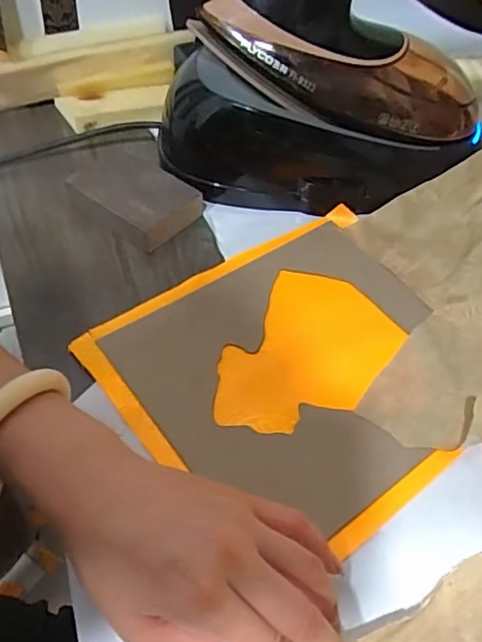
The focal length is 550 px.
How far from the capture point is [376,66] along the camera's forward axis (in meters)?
0.442

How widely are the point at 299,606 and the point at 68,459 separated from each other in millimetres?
134

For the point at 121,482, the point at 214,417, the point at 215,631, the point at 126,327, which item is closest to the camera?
the point at 215,631

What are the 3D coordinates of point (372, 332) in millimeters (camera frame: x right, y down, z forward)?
(101, 9, 419)

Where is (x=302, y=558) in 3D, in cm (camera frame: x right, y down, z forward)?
(3.0, 11.7, 26.5)

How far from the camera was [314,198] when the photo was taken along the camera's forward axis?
18.97 inches

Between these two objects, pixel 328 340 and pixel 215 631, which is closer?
pixel 215 631

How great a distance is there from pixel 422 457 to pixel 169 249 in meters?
0.257

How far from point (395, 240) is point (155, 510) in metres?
0.325

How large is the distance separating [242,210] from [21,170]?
21.4cm

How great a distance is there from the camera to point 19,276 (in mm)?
441

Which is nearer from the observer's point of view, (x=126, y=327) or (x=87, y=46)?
(x=126, y=327)

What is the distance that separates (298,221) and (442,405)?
203 mm

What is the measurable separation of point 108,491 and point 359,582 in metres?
0.153

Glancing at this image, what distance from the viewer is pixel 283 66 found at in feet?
1.397

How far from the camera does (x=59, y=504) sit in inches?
10.47

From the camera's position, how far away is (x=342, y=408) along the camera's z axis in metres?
0.376

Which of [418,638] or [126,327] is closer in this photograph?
[418,638]

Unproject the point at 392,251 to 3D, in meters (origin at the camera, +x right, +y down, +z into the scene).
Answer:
(0.131, -0.060, 0.472)

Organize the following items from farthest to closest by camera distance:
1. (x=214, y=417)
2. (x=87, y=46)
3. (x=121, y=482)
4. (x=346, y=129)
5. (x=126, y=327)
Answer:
(x=87, y=46)
(x=346, y=129)
(x=126, y=327)
(x=214, y=417)
(x=121, y=482)

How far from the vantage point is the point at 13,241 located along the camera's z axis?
450mm

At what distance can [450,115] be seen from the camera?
476 millimetres

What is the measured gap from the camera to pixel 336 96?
453mm
